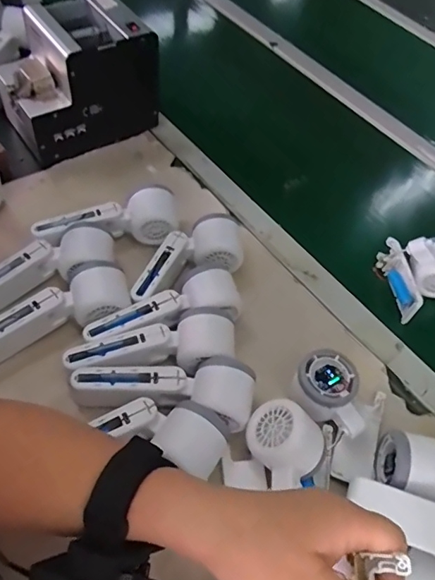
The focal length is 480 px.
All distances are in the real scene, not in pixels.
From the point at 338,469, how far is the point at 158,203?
0.34m

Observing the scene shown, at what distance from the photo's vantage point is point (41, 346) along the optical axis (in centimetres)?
48.6

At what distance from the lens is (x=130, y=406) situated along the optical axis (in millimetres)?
420

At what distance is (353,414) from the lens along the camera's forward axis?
1.478 feet

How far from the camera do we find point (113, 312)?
47.8 centimetres

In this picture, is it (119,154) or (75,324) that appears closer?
(75,324)

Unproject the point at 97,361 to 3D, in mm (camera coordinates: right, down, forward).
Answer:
(-112, 67, 444)

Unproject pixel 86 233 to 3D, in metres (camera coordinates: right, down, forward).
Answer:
(-0.139, -0.060, 0.507)

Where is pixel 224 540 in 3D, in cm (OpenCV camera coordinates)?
(0.4, 12.8, 24.3)

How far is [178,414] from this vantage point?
0.42 metres

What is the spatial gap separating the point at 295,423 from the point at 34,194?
43.9 centimetres

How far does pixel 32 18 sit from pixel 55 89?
7.9 centimetres

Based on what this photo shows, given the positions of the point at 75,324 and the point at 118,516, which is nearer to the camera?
the point at 118,516

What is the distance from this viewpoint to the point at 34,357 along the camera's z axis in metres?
0.48

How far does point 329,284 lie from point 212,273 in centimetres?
16.3

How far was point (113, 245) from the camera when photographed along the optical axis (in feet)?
1.81

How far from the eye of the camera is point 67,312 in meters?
0.48

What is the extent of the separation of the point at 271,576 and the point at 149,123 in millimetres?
594

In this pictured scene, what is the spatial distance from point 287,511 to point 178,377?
204 mm

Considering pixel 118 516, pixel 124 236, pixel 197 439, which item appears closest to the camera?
pixel 118 516

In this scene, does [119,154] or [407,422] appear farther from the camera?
[119,154]

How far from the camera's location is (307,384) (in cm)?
45.5

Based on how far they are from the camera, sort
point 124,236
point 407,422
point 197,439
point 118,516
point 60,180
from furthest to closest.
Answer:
point 60,180 → point 124,236 → point 407,422 → point 197,439 → point 118,516
